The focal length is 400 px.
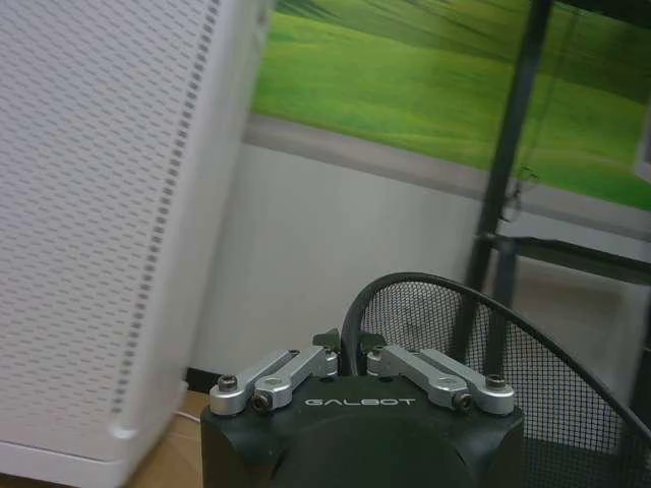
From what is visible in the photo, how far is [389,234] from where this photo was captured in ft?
3.599

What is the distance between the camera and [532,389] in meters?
1.125

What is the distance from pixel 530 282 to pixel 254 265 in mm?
767

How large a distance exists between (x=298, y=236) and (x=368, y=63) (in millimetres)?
508

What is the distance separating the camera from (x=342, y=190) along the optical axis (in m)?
1.089

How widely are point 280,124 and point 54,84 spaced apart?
59.8 centimetres

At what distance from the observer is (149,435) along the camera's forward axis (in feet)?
2.172

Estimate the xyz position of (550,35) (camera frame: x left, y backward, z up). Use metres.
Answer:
(-0.623, -1.105, 0.595)

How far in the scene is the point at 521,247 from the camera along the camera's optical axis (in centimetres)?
88.7

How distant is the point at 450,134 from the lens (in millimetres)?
1099

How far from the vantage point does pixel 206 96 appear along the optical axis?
570 millimetres

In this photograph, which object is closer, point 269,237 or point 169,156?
point 169,156

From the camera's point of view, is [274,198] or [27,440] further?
[274,198]

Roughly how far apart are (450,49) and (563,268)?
688 millimetres

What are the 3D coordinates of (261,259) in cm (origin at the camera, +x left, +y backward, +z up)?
(17.4, -108.3, -2.9)

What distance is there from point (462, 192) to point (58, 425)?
3.317 feet

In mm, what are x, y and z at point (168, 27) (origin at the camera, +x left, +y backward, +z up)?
(219, -552, 307)

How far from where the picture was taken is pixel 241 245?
1.080 metres

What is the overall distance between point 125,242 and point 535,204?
3.394ft

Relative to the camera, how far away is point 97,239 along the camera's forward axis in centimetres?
55.1

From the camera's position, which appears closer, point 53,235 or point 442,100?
point 53,235
